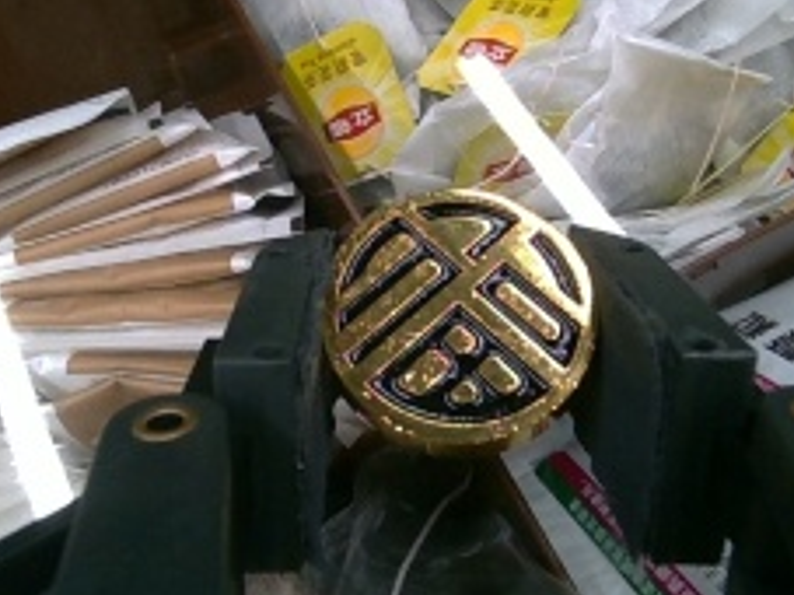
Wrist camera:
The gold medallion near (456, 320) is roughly 2.9 cm across.
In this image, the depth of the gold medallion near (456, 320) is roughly 8.4 cm.
